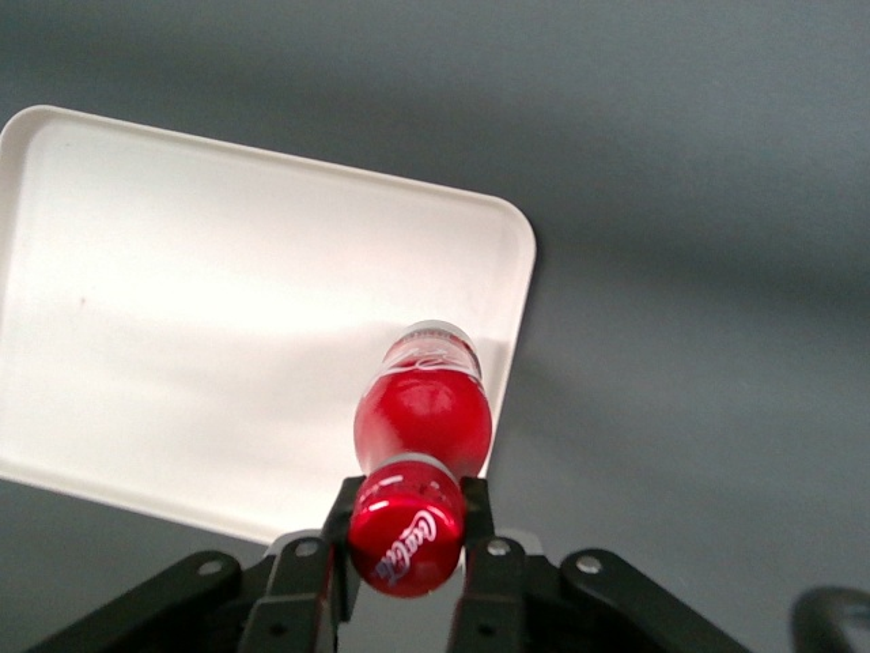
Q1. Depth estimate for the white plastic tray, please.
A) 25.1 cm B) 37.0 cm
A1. B

